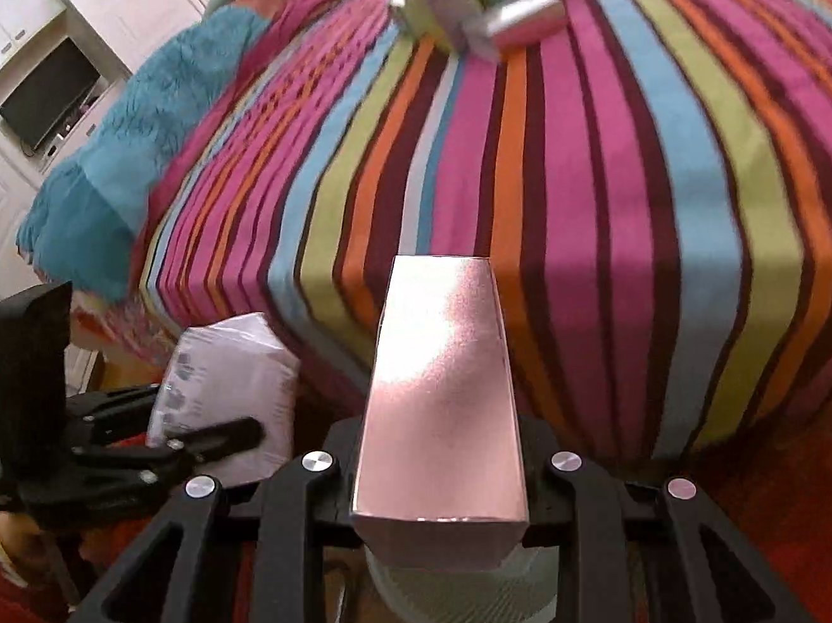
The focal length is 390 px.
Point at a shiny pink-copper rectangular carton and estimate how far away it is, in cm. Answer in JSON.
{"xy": [441, 398], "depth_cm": 7.4}
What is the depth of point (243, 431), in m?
0.169
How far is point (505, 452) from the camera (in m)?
0.065
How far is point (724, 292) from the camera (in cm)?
15.0
